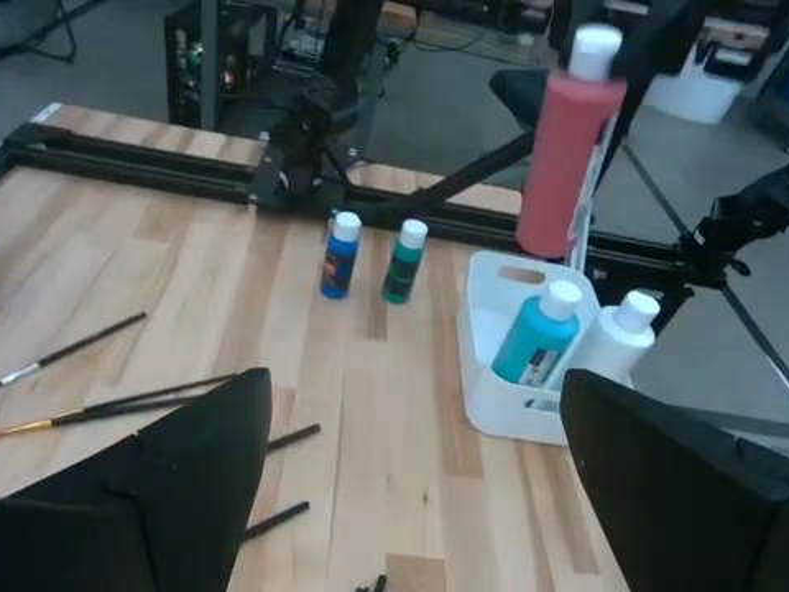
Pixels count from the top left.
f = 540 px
Which side of the white cap at pixel (597, 38) do I nudge, left or right, so it ends up farther from the middle of the image? Answer: left
To fix the centring error on the white cap at pixel (597, 38), should the camera be rotated right or left? Answer: right
Which of the white cap at pixel (597, 38) or the small blue bottle at pixel (546, 326) survives longer if the picture is cropped downward from its top? Answer: the small blue bottle
